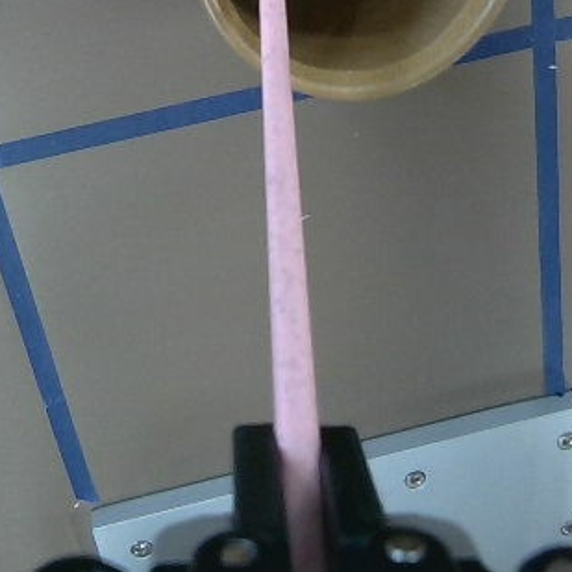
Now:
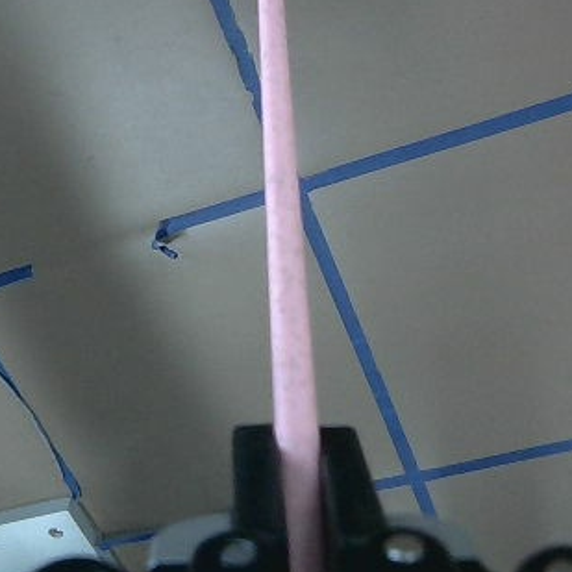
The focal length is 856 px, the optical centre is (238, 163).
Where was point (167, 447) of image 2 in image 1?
out of view
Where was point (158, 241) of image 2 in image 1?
out of view
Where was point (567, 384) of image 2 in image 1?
out of view
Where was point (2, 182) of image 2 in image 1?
out of view
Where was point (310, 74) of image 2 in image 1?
out of view
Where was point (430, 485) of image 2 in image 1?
out of view
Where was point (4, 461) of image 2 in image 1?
out of view
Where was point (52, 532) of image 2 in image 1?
out of view
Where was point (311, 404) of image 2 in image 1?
moved
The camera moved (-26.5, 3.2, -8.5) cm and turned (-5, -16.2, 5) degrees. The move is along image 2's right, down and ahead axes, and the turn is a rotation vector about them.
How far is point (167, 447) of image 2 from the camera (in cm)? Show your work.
In image 1: out of view, so can't triangulate
Depth ≈ 60.3 cm
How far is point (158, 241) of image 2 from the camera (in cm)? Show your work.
In image 1: out of view, so can't triangulate
Depth ≈ 52.4 cm
